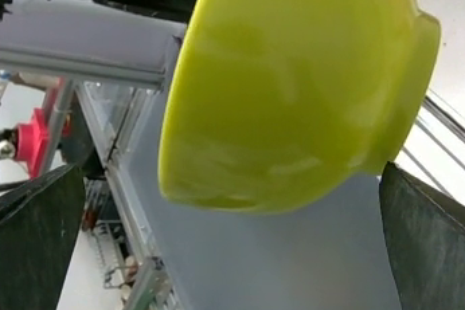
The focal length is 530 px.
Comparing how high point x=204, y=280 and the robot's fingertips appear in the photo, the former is lower.
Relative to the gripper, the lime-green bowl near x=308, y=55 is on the right.
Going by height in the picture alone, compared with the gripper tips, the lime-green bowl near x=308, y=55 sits higher.
